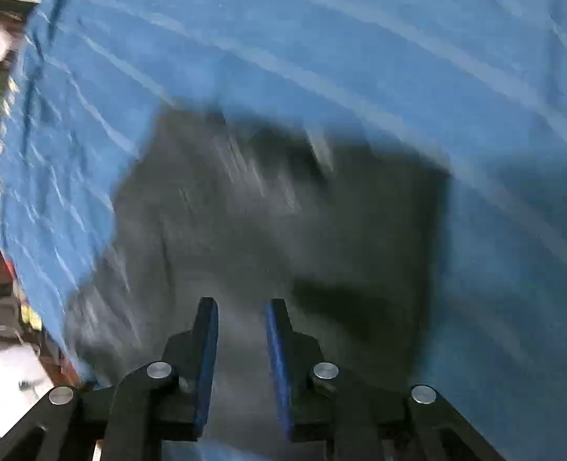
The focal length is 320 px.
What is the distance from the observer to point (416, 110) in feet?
0.427

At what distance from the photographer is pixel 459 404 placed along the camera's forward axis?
0.411ft

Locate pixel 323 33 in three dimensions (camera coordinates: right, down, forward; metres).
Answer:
(0.024, -0.101, 0.144)

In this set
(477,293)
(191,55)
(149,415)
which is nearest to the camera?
(149,415)

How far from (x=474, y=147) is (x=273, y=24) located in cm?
12.5

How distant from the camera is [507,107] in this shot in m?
0.108

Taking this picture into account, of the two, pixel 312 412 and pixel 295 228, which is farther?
pixel 295 228

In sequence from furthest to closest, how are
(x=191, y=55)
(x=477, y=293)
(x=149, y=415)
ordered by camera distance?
1. (x=191, y=55)
2. (x=477, y=293)
3. (x=149, y=415)

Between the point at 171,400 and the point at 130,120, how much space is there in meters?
0.225

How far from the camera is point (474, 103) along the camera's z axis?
0.116 m

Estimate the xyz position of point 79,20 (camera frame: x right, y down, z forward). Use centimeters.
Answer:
(-24.2, -26.2, 27.3)

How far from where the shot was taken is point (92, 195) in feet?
0.847

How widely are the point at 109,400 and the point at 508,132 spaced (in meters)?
0.170

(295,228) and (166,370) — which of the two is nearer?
(166,370)

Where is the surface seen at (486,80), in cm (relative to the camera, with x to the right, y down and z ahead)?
(9.3, -6.5, 11.1)

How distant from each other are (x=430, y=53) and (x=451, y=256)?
9.3 cm

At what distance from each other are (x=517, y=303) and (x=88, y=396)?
162mm

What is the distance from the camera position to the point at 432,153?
12.9 centimetres

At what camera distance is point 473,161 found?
0.392ft

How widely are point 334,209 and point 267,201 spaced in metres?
0.037

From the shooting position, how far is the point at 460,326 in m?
0.127

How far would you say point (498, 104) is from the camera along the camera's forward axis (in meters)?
0.110

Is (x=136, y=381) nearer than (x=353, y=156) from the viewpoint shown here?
Yes
